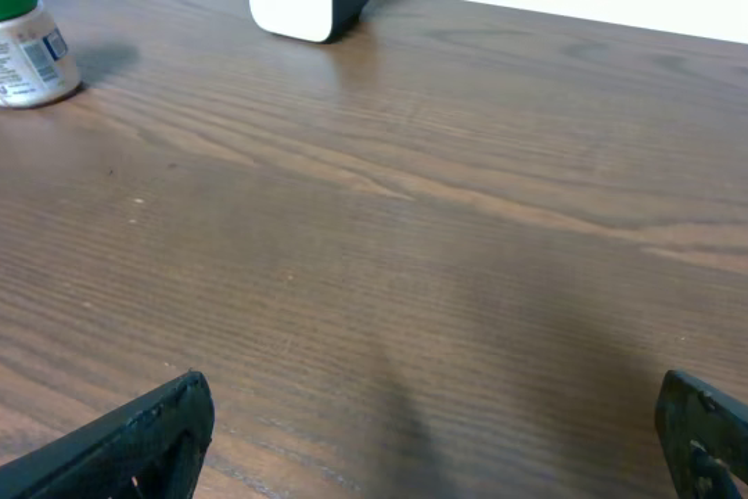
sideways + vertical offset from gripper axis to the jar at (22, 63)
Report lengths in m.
Left: 0.294 metres and up: 0.059 metres
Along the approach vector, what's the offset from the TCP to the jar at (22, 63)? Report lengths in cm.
27.5 centimetres
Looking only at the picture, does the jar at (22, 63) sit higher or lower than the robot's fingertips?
Higher
